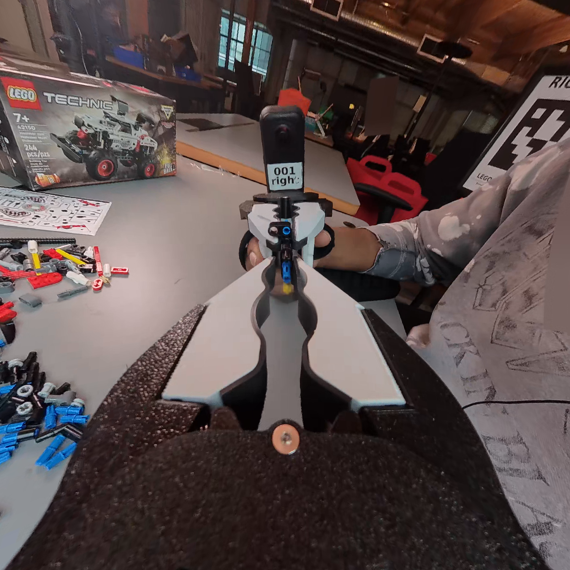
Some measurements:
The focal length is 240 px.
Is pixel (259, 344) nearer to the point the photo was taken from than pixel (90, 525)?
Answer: no
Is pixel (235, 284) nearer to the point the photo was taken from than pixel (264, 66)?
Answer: yes
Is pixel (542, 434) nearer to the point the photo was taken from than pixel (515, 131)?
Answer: yes
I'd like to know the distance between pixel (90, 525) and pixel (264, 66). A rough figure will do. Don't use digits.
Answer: two hundred sixty-four inches
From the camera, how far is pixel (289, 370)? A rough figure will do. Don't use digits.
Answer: ten inches
